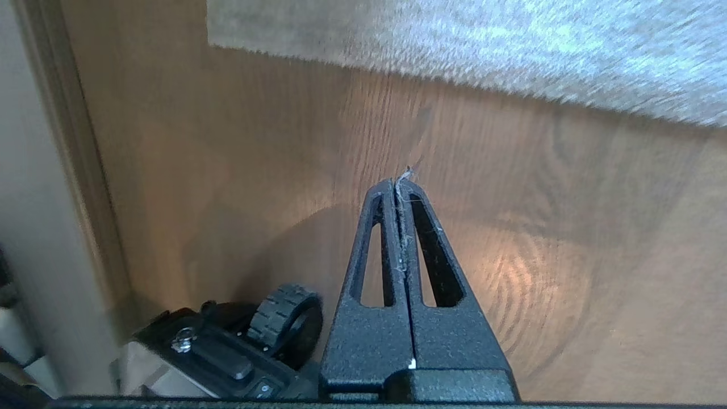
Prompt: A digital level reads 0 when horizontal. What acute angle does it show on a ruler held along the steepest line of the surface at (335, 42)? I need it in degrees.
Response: 2

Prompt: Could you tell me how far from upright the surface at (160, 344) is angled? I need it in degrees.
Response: 2

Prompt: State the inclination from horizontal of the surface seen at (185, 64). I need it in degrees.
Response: 0

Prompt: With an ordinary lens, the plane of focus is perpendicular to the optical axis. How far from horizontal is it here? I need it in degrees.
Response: 36

